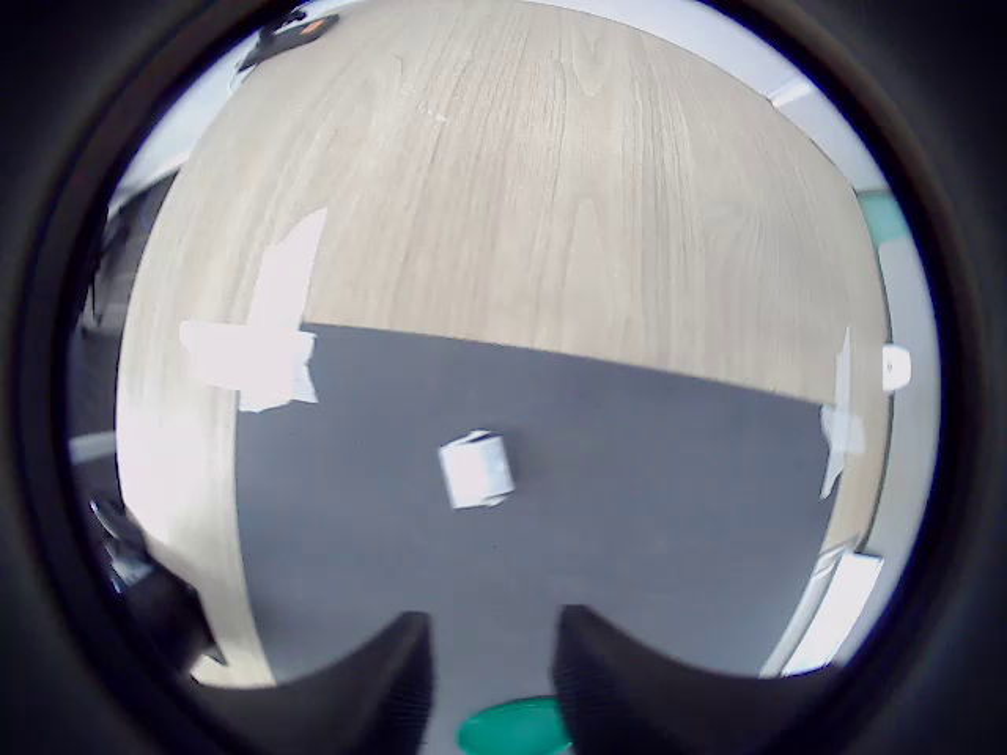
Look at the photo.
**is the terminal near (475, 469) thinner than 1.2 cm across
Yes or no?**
no

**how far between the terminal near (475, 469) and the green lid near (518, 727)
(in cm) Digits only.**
18.2

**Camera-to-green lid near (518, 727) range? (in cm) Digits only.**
18.4

